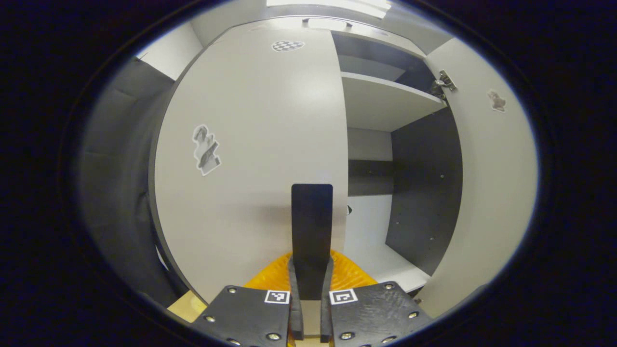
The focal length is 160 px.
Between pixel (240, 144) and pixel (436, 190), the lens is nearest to pixel (240, 144).
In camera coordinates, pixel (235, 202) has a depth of 6 inches.
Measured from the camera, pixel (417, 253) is 11 inches away.
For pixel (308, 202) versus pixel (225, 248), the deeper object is pixel (225, 248).
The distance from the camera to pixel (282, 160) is 6 inches.
